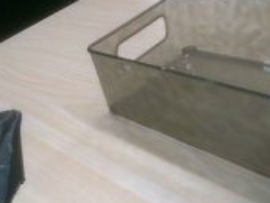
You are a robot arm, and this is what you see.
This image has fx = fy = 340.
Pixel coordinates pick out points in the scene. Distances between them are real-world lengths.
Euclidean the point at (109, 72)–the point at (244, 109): 0.13 m
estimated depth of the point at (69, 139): 0.34 m
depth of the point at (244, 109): 0.23 m
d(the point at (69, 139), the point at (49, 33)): 0.30 m
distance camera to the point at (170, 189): 0.26 m
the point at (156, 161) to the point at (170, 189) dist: 0.03 m
